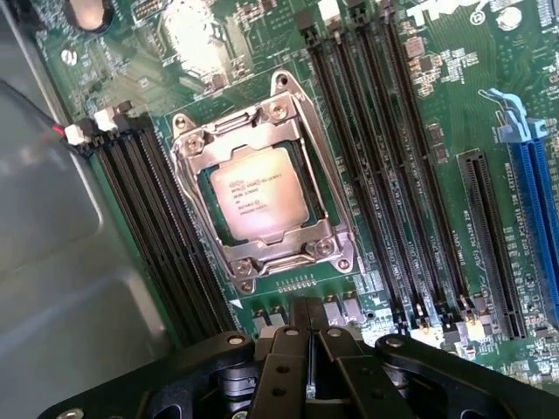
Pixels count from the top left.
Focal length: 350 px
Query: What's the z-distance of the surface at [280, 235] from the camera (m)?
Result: 0.174 m.
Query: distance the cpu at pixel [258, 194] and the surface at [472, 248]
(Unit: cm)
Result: 10.5 cm.
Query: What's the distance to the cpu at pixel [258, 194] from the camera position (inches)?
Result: 6.7 in.
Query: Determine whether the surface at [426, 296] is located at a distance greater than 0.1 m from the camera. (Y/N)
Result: Y.
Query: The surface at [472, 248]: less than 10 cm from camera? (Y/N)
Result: N.
